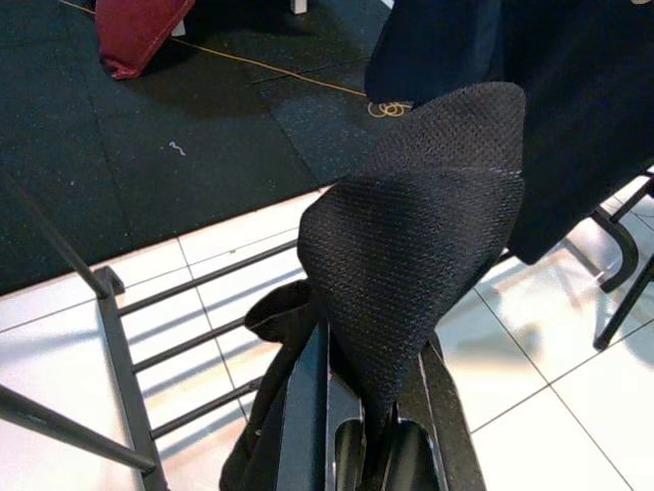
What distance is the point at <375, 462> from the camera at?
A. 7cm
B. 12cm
A
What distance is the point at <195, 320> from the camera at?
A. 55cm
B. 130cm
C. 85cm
C
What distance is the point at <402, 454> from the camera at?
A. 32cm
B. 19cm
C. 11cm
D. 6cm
D
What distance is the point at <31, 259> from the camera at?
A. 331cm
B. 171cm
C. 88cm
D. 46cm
C
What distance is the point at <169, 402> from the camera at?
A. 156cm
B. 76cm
B
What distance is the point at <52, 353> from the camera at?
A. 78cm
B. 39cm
A
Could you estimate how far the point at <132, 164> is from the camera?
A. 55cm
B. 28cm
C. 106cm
C
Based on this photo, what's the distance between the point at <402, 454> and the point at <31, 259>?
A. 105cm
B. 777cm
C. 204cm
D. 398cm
A
